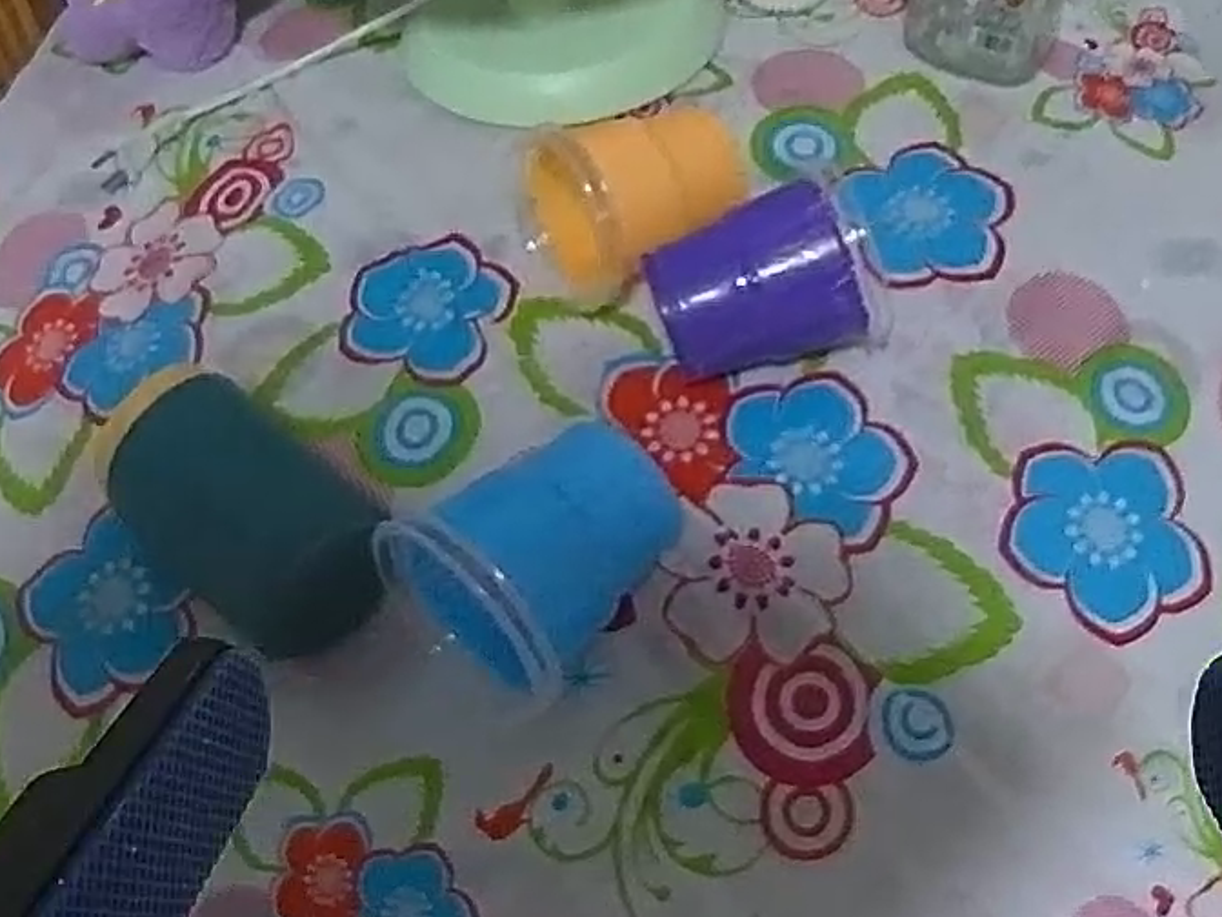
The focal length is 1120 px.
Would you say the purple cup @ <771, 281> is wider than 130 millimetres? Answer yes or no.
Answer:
no
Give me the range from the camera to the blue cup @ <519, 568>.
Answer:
approximately 312 millimetres
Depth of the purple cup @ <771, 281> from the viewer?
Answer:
approximately 406 millimetres
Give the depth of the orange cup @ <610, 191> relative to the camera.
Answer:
approximately 422 millimetres
